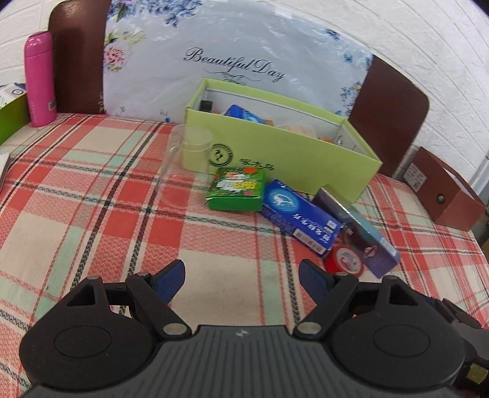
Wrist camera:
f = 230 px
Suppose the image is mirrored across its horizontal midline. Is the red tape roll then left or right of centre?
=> Right
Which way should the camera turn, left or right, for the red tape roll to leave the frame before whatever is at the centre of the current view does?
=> Left
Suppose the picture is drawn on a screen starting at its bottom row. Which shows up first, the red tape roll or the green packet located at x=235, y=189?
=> The red tape roll
